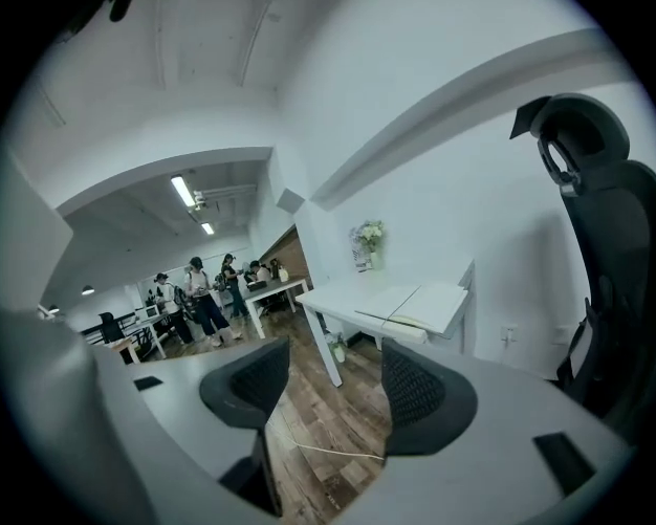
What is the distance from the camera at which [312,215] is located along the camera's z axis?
1408mm

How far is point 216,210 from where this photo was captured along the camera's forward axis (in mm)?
4125

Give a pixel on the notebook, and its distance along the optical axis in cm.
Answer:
[412, 301], 43.7 cm

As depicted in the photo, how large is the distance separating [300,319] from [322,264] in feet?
5.303

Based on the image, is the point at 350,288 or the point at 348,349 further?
the point at 348,349

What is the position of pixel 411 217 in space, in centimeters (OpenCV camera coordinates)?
(46.8, -25.3, 80.9)

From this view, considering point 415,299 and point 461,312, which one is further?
point 415,299

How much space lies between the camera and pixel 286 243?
292.2 cm

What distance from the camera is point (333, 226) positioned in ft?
4.775

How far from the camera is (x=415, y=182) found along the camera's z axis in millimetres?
725

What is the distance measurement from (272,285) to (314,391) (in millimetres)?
1482

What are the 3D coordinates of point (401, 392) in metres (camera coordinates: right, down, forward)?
(0.042, 0.075, 0.071)

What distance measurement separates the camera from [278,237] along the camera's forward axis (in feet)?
9.256

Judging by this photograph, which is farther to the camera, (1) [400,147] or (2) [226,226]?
(2) [226,226]

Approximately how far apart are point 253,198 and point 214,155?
3065 millimetres

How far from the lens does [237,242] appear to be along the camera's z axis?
5885 mm

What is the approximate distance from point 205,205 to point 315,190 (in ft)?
11.868

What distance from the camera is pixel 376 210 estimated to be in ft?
3.284
